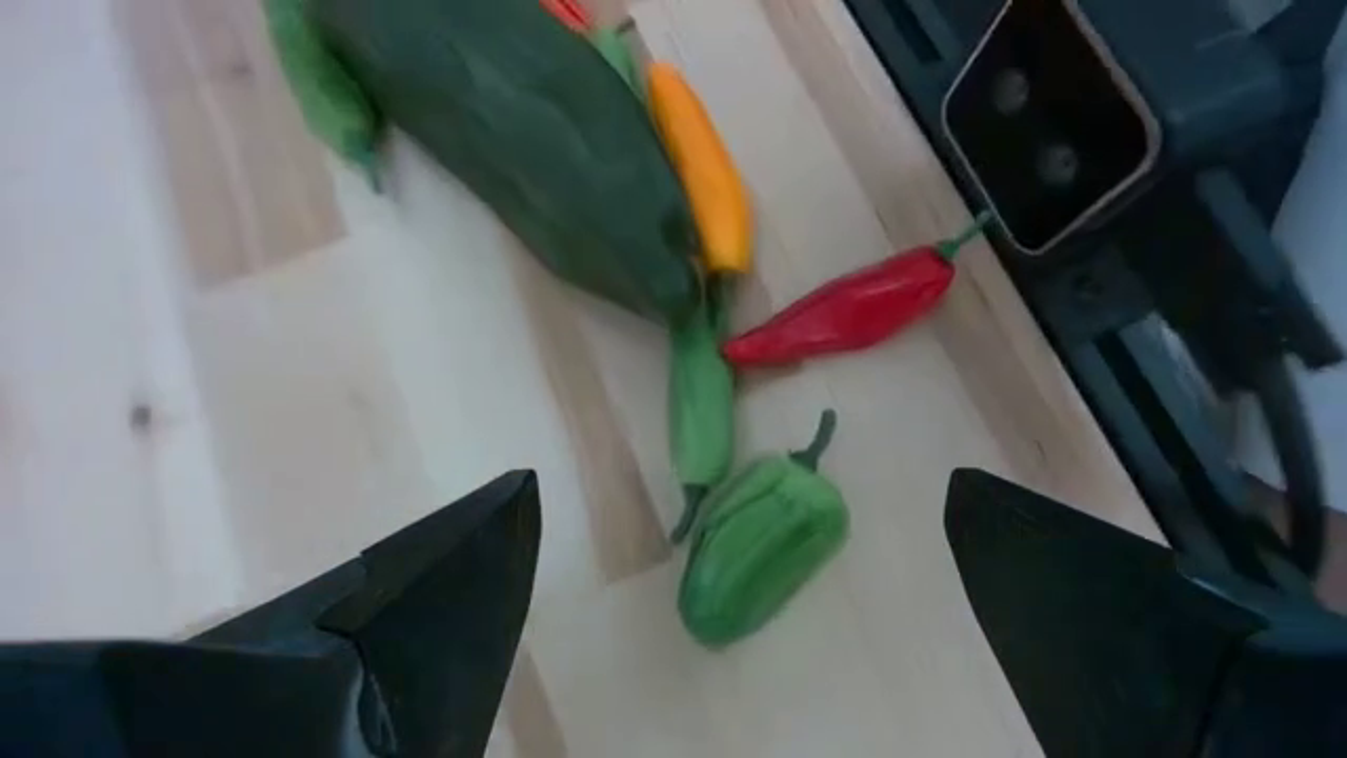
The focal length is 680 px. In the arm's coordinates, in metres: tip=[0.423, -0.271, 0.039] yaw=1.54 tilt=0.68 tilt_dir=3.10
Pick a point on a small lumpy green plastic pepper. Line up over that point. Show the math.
Small lumpy green plastic pepper: at (773, 523)
Going straight down, the gripper lands at: (733, 522)
Error right in the picture ≈ 0.008 m
Error up in the picture ≈ -0.001 m
Picture right, in the arm's axes = (cos(yaw), sin(yaw)) = (cos(1.54), sin(1.54)) = (0.031, 1.000)
Picture up, in the arm's axes = (-sin(yaw), cos(yaw)) = (-1.000, 0.031)
Move = error right × picture right + error up × picture up = 0.008 × (0.031, 1.000) + (-0.001) × (-1.000, 0.031) = (0.001, 0.008) m
Target = tip + move = (0.423, -0.271) + (0.001, 0.008) = (0.424, -0.263) m
Distance to move = √(0.001² + 0.008²) = 0.008 m
Lined up before moving (within 0.02 m)? 0.008 < 0.02, so yes
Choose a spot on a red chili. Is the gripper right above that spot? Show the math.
Red chili: at (872, 302)
Going straight down, the gripper lands at: (733, 522)
Error right in the picture ≈ 0.032 m
Error up in the picture ≈ 0.047 m
Picture right, in the arm's axes = (cos(yaw), sin(yaw)) = (cos(1.54), sin(1.54)) = (0.031, 1.000)
Picture up, in the arm's axes = (-sin(yaw), cos(yaw)) = (-1.000, 0.031)
Move = error right × picture right + error up × picture up = 0.032 × (0.031, 1.000) + 0.047 × (-1.000, 0.031) = (-0.046, 0.033) m
Target = tip + move = (0.423, -0.271) + (-0.046, 0.033) = (0.377, -0.238) m
Distance to move = √((-0.046)² + 0.033²) = 0.057 m
Lined up (within 0.02 m)? 0.057 ≥ 0.02, so no
